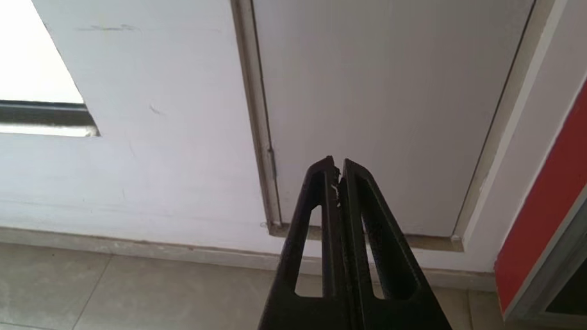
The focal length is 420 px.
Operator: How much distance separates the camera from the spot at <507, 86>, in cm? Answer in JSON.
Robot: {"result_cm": 85.0}
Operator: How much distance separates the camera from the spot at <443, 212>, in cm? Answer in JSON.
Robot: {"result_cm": 112.5}
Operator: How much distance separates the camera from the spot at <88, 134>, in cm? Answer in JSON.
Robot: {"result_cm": 108.9}
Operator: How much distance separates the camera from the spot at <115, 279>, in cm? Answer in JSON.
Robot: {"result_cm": 137.6}
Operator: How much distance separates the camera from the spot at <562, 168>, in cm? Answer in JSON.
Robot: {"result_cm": 82.5}
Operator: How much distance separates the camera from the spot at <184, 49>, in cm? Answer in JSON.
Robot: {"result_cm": 87.6}
